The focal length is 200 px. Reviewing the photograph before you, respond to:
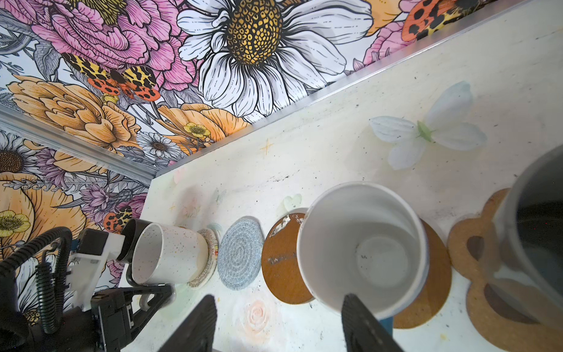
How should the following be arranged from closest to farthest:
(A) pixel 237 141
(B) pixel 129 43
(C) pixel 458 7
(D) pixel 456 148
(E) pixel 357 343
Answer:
(E) pixel 357 343, (D) pixel 456 148, (C) pixel 458 7, (B) pixel 129 43, (A) pixel 237 141

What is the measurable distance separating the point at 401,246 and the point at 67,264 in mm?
337

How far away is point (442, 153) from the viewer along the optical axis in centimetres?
22.6

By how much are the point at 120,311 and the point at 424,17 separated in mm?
533

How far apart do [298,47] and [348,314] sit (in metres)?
0.35

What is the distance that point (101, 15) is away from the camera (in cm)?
31.4

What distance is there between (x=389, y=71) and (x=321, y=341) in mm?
345

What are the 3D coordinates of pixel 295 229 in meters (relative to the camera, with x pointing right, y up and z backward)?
(0.020, -0.071, -0.281)

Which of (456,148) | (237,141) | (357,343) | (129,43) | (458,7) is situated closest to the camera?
(357,343)

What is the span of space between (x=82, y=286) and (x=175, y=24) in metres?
0.35

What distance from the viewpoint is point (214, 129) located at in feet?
1.73

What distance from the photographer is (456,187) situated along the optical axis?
207 mm

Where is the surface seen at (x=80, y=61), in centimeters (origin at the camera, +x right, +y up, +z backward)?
(-36.8, 19.6, -38.2)

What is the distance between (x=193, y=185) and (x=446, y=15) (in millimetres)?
551

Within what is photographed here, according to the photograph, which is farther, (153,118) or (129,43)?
(153,118)

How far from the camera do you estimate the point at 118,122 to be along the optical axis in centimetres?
52.8

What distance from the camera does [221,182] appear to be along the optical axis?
17.82 inches

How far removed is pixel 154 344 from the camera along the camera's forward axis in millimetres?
384

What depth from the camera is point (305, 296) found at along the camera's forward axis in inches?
9.49

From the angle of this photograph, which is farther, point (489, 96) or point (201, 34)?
point (201, 34)

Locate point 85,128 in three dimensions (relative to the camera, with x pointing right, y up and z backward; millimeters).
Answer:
(-534, 120, -557)

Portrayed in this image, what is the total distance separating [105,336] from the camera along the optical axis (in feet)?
0.72
